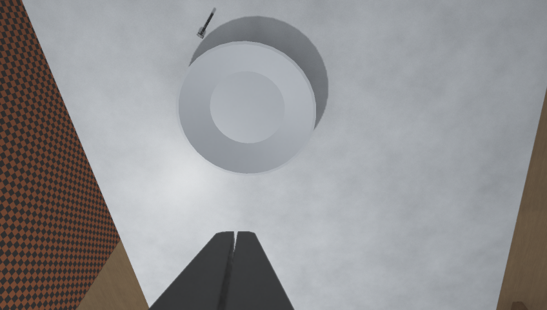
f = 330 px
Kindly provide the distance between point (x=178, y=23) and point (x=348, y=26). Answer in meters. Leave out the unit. 0.169
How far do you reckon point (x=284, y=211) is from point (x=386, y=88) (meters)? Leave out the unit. 0.193
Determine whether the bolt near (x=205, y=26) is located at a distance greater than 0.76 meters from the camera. Nope.
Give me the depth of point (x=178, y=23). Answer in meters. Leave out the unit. 0.333
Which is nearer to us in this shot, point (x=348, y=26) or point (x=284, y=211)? point (x=348, y=26)
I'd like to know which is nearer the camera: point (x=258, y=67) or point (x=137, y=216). point (x=258, y=67)
